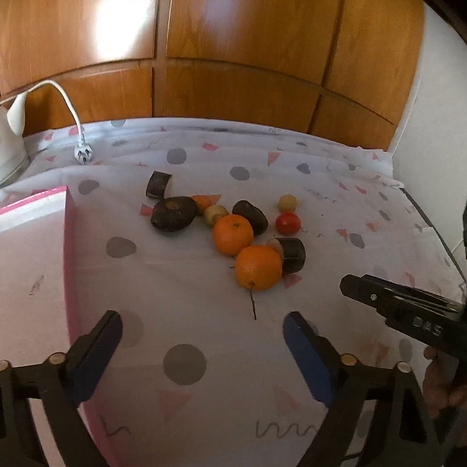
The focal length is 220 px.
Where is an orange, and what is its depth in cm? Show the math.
Location: (232, 232)
Endpoints: (214, 243), (251, 225)
Apparent size = sqrt((251 - 214)^2 + (243 - 225)^2) = 41 px
True size ≈ 3.8 cm
Distance = focal length * true size / apparent size = 220 * 3.8 / 41 = 20.4 cm
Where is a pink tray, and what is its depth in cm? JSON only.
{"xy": [27, 313], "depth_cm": 14.3}
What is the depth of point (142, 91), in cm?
35.1
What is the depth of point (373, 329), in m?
0.17
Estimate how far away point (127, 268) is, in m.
0.19
